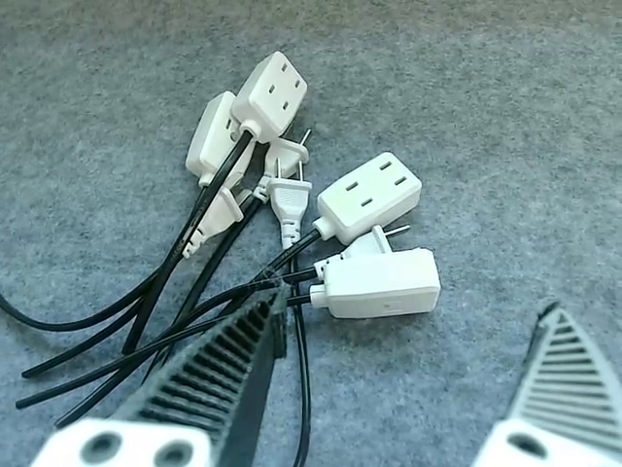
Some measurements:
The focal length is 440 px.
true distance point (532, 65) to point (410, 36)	8.7 cm
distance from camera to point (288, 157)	26.8 cm
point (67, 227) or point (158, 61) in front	Point (67, 227)
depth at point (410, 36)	32.4 cm
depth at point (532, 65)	30.2 cm
